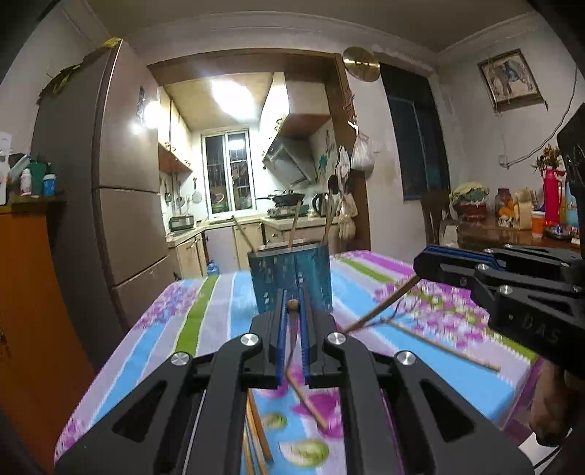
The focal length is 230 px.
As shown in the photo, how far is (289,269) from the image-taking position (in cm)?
37.7

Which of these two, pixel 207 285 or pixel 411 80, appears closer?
pixel 207 285

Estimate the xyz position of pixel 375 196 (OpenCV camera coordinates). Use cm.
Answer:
(58.5, -32.2, 150.3)

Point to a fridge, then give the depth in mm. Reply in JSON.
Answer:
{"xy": [124, 205], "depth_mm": 691}

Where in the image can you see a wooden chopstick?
(293, 331)

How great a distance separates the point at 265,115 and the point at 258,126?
77.3 cm

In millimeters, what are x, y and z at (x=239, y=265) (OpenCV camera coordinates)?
(-751, 338, 3070)

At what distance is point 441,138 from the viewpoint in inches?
69.74

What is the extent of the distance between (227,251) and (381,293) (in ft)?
9.03

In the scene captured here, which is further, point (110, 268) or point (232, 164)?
point (232, 164)

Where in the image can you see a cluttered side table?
(512, 227)

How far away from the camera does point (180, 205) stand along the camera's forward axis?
10.237 feet

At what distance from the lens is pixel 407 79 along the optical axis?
5.199 feet

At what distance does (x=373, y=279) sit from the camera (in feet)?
1.81

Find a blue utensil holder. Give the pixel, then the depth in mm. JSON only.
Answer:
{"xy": [291, 280], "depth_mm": 382}

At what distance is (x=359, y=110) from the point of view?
1.40 meters

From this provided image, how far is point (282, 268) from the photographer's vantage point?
0.37 m

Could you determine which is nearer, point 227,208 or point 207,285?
point 207,285

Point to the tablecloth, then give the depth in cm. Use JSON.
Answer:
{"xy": [205, 307], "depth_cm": 49.5}

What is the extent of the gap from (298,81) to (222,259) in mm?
2380

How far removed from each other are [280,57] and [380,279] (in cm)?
166.0

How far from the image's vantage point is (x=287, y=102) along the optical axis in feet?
5.12
